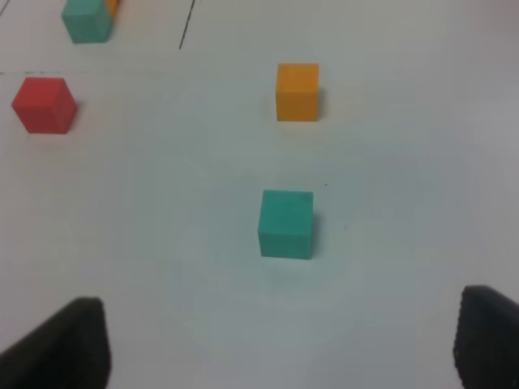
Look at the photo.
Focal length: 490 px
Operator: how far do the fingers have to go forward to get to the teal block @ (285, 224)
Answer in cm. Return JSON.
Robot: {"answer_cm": 23.4}
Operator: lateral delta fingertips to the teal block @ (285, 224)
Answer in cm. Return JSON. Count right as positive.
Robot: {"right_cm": 1.7}
